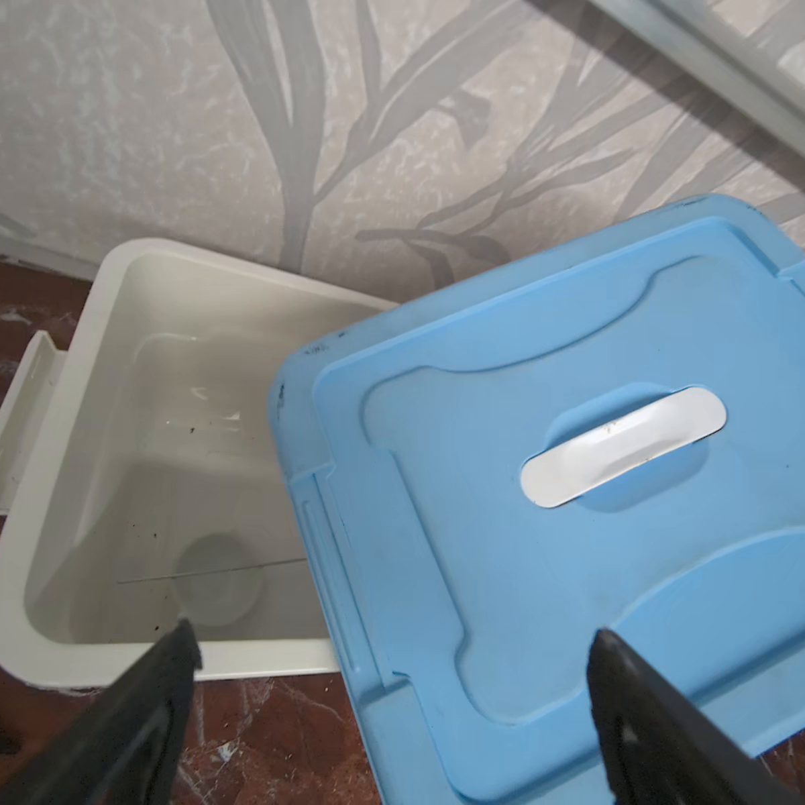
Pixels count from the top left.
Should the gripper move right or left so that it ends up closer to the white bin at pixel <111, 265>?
left
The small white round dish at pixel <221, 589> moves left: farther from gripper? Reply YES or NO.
YES
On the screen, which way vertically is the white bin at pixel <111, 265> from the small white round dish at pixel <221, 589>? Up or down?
up
